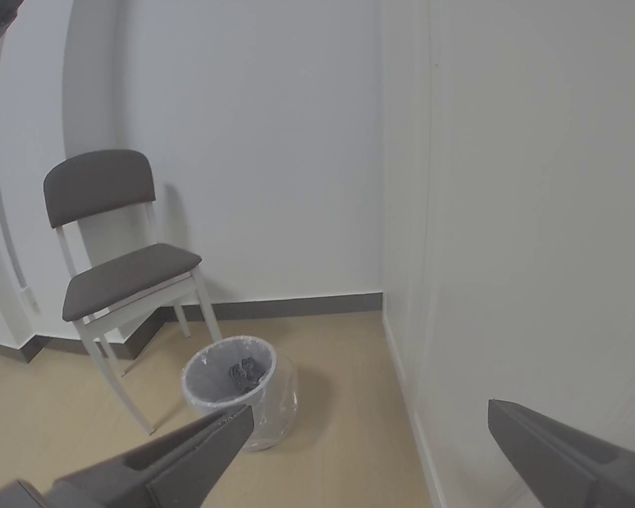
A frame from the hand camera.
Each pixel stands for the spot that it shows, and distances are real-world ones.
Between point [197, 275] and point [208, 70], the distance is 72.4 centimetres.
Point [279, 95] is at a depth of 83.0 centimetres.
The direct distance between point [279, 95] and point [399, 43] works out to 51.8 centimetres.
